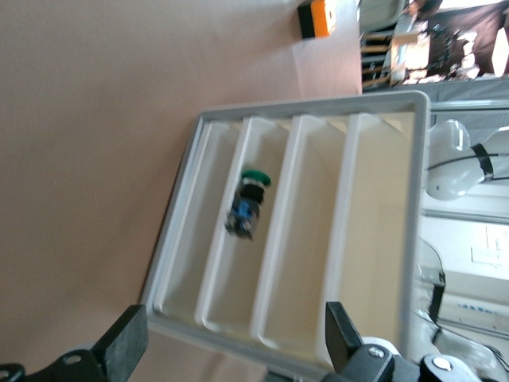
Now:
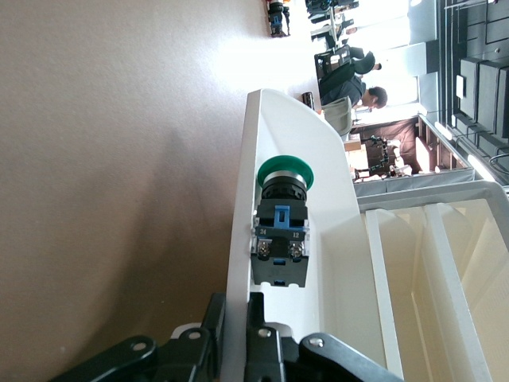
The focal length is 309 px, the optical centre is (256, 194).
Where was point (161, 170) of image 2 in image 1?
[38, 65]
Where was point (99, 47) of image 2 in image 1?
out of view
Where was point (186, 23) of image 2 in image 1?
out of view
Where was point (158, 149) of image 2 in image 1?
[31, 42]
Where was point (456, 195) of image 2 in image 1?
[380, 106]
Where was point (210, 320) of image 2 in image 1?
on the gripper
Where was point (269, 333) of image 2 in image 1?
on the gripper
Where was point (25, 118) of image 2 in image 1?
out of view
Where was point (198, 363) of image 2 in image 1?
on the gripper
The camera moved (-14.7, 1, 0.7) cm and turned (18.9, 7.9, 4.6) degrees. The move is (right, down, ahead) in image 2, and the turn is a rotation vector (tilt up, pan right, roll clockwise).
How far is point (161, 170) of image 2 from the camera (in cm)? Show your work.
Match in image 1: (38, 65)
Lens distortion: small
With the camera's turn undone = (38, 65) rotated by (-18.9, -7.9, -4.6) degrees = (-20, 186)
Parallax in x = -20 − 161 = -181 px
Pixels from centre = -20 − 256 = -276 px
Depth = (focal length × move right − pixels from centre × move ahead) / parallax = (309 × (-14.7) − (-276) × 0.7) / (-181) = (-4542.3 − (-193.2)) / (-181) = -4349.1 / (-181) = 24.0 cm
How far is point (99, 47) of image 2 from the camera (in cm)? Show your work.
Match in image 1: out of view, so can't triangulate
Estimated depth ≈ 19.2 cm
